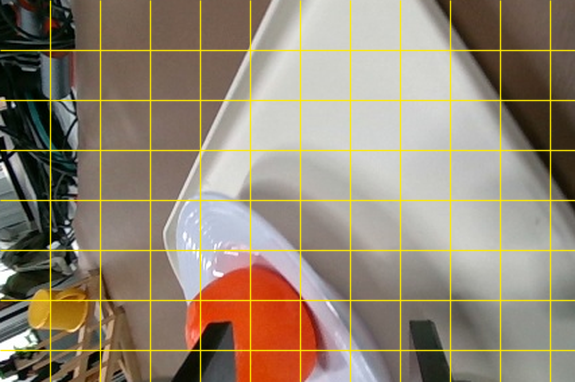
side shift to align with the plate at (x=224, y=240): 2.3 inches left
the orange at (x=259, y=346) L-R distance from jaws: 1.3 inches left
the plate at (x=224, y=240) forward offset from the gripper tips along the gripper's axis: 4.7 inches
